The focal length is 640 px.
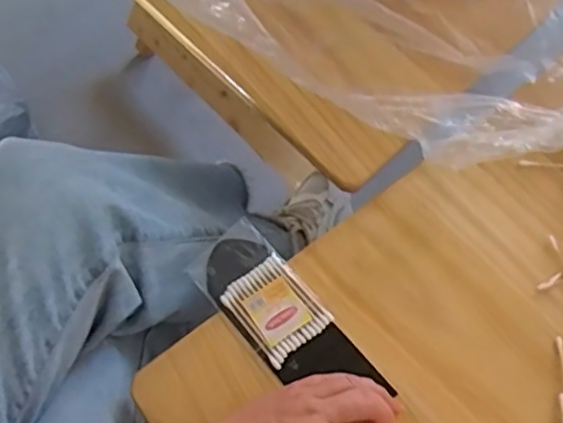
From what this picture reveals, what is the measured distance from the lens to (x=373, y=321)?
0.494 meters

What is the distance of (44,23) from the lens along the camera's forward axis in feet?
4.815

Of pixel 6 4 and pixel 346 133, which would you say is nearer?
pixel 346 133

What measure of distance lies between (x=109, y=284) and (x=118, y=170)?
0.331ft

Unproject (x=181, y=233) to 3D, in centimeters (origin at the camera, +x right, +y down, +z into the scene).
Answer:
(-8.4, 1.8, 53.6)

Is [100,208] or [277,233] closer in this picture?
[100,208]

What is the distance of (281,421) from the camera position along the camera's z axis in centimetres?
42.4

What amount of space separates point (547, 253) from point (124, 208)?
0.332 metres

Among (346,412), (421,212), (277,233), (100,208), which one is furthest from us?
(277,233)

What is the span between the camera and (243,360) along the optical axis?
47.9 cm

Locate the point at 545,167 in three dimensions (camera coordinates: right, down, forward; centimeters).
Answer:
(21.8, -3.7, 52.4)

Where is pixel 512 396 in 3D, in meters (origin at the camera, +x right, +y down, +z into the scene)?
(0.170, 0.135, 0.468)

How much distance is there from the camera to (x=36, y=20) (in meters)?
1.459

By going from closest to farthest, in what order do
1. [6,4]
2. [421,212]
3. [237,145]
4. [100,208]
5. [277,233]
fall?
1. [100,208]
2. [421,212]
3. [277,233]
4. [237,145]
5. [6,4]

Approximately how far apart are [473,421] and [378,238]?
0.151 metres

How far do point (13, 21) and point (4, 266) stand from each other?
1.218 meters

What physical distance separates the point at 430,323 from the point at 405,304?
0.077ft

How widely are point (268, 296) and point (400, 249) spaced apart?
0.112 meters

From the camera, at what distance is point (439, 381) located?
1.571ft

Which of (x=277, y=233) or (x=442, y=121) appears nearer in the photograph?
(x=442, y=121)

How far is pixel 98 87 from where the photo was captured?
1.137 m

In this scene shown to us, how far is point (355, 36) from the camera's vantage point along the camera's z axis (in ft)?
1.874

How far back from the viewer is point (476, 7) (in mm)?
577
